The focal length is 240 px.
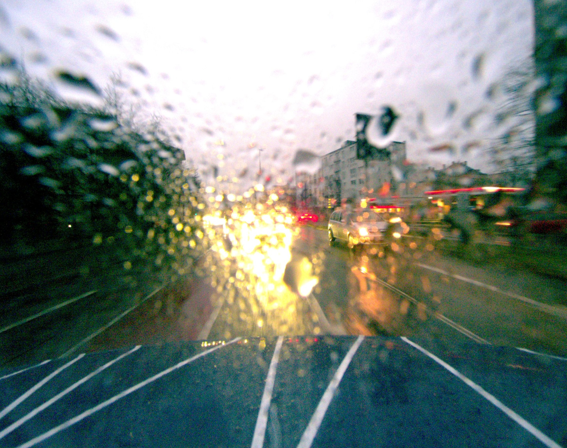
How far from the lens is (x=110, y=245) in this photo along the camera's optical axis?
13756 millimetres

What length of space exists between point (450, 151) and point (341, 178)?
176 feet

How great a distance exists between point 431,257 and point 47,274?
1415 centimetres

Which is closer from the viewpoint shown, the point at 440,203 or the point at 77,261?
the point at 77,261

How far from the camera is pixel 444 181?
10.6 meters

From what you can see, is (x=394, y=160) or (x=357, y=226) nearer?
(x=357, y=226)

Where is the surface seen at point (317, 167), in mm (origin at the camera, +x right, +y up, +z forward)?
(10583, 17525, 73410)

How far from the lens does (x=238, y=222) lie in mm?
74444

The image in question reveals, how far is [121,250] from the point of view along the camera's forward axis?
1208 cm

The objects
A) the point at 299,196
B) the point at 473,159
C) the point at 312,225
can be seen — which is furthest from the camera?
the point at 299,196

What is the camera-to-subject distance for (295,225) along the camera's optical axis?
28590 mm

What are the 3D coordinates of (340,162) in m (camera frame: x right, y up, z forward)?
(15.15, 16.20, 62.69)

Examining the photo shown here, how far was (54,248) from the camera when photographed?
10.8m

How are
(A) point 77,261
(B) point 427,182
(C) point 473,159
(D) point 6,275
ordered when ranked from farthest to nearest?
(B) point 427,182 → (C) point 473,159 → (A) point 77,261 → (D) point 6,275

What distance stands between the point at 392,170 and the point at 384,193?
3.83ft

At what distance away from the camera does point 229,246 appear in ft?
40.7

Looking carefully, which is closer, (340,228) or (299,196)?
(340,228)

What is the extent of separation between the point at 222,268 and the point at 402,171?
9.07m

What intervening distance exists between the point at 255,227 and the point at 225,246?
1.87 metres

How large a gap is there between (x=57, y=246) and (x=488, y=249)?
17368mm

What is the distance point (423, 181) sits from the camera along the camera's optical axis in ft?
36.4

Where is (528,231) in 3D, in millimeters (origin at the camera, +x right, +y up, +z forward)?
(14473, -422, 14193)

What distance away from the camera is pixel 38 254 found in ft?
32.6
